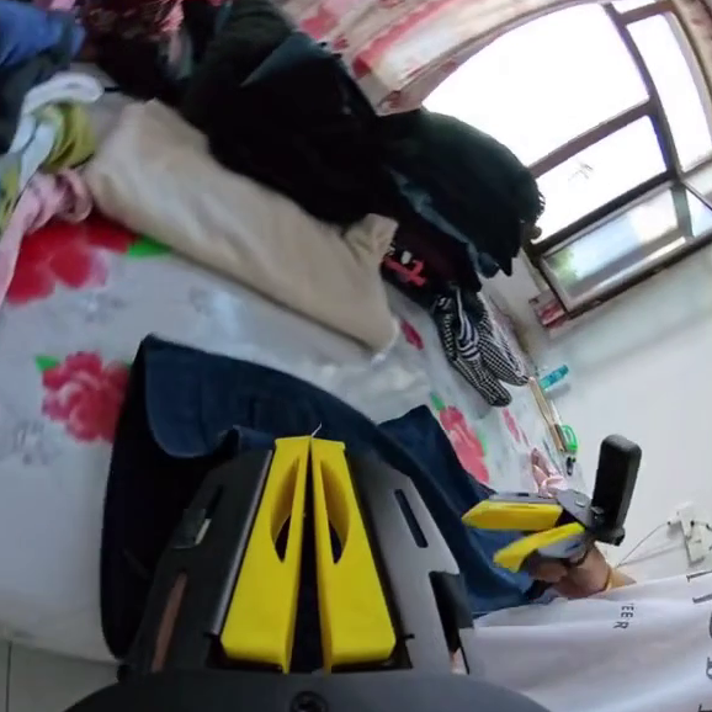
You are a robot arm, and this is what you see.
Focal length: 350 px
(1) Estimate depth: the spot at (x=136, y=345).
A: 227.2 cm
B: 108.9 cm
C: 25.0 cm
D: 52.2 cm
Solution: C
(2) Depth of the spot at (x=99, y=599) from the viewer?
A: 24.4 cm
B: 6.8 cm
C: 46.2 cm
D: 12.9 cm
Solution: D
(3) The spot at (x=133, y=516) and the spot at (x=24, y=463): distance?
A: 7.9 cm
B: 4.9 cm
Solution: A
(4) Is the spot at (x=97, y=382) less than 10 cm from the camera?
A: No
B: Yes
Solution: A
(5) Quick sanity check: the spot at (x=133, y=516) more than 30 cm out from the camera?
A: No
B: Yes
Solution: A
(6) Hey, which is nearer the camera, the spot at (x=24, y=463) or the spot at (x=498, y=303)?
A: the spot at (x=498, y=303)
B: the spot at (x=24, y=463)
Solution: B
